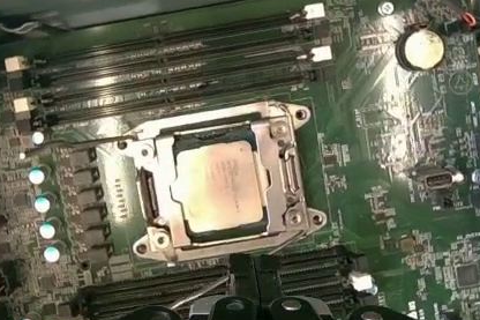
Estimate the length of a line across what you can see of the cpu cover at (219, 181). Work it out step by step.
True size: about 8.2 cm
Opposite edges: (139, 194), (299, 169)
Size in the image = sqrt((299 - 139)^2 + (194 - 169)^2) = 162 px
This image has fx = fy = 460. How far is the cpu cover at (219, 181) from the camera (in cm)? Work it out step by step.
Depth = focal length * true size / size in the image = 460 * 8.2 / 162 = 23.3 cm
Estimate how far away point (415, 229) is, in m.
0.241
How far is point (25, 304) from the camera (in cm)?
24.3
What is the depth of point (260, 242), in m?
0.239
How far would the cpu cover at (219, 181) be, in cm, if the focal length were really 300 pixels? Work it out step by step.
Depth = focal length * true size / size in the image = 300 * 8.2 / 162 = 15.2 cm
